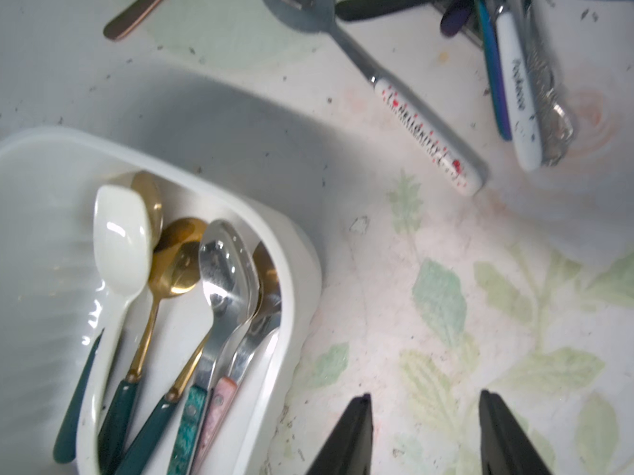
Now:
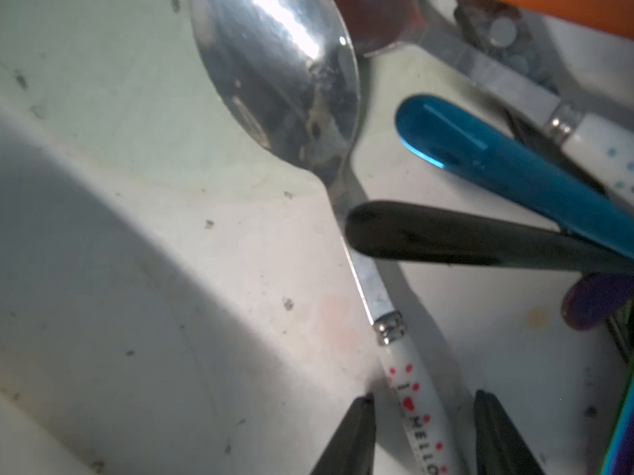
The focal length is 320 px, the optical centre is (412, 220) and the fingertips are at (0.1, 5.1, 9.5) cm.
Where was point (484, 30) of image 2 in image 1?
out of view
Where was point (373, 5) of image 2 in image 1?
out of view
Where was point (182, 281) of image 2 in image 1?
[280, 110]
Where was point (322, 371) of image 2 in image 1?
[354, 125]
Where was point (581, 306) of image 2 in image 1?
[446, 25]
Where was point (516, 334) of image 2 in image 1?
[438, 69]
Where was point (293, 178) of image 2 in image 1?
[314, 40]
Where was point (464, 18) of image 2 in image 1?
out of view
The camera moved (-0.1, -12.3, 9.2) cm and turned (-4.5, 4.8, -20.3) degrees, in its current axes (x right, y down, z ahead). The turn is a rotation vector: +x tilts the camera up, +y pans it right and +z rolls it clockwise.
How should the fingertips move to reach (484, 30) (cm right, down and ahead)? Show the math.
Match in image 1: out of view, so can't triangulate
Depth by eye ≈ 7.6 cm
Right of the camera ≈ 1.7 cm
Down from the camera ≈ -4.2 cm
From the fingertips = (right, down, depth) - fingertips = (1.7, -4.2, 7.6) - (0.1, 5.1, 9.5) = (1.6, -9.3, -1.9) cm
Between the fingers? no
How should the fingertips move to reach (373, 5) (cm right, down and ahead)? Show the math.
Match in image 1: out of view, so can't triangulate
Depth by eye ≈ 7.9 cm
Right of the camera ≈ -1.0 cm
Down from the camera ≈ -4.9 cm
From the fingertips = (right, down, depth) - fingertips = (-1.0, -4.9, 7.9) - (0.1, 5.1, 9.5) = (-1.1, -10.0, -1.6) cm
Between the fingers? no
